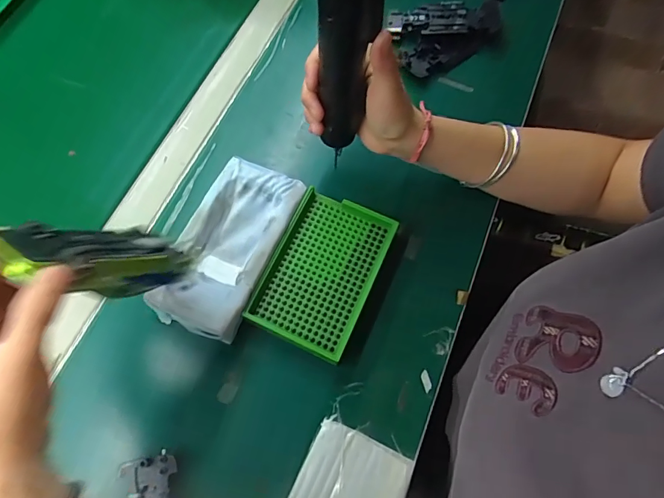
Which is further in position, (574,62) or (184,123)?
(574,62)

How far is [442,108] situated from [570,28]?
0.986 ft

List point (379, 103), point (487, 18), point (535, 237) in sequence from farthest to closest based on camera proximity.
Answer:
point (535, 237) > point (487, 18) > point (379, 103)

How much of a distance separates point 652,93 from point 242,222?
0.631m

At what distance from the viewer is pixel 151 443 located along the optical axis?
0.448 metres

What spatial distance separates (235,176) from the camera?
15.88 inches

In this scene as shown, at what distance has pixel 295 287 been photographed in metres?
0.385

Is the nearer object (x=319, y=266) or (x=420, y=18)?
(x=319, y=266)

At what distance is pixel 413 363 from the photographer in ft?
1.234

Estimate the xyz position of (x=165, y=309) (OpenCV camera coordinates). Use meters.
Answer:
(-0.140, 0.051, 0.356)

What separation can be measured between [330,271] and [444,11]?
337 mm

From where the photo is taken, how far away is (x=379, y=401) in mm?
364

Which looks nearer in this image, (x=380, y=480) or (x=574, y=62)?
(x=380, y=480)

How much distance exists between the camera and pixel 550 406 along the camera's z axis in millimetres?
253

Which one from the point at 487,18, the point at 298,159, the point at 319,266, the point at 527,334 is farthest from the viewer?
the point at 487,18

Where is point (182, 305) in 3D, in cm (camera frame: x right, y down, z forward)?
(-12.7, 4.7, 35.8)

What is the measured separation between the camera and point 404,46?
48.4cm

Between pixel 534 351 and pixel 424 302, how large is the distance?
12.6 cm

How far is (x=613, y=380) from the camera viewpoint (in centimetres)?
23.5

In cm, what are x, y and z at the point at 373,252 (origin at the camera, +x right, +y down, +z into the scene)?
(3.8, 0.3, 39.9)

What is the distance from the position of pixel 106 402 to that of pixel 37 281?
280mm

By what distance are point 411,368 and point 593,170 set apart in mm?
244

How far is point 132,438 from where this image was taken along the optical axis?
443 mm
